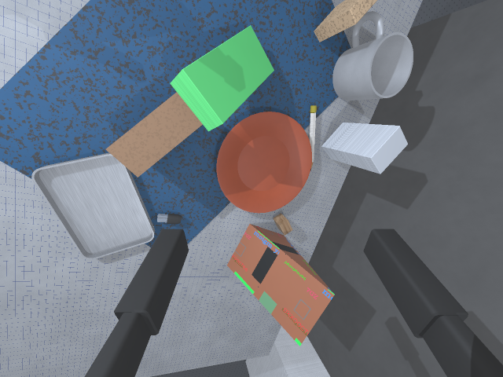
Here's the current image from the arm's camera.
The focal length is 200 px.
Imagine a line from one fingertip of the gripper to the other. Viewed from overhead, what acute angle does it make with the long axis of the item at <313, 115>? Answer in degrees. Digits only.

86

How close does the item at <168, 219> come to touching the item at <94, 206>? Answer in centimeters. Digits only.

1.0

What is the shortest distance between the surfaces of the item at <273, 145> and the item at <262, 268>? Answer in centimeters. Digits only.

3.5

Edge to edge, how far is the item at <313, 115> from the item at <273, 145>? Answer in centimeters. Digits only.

1.0

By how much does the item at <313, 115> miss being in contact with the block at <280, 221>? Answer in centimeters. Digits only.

10.4

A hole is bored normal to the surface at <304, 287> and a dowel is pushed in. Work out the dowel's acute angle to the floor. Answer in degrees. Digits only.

29

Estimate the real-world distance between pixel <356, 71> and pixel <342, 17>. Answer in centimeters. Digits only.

7.4

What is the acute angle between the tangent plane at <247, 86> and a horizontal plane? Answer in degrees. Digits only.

34

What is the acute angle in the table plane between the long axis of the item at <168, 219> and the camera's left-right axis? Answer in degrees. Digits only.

15

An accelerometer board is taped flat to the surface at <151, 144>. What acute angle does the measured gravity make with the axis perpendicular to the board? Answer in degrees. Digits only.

0

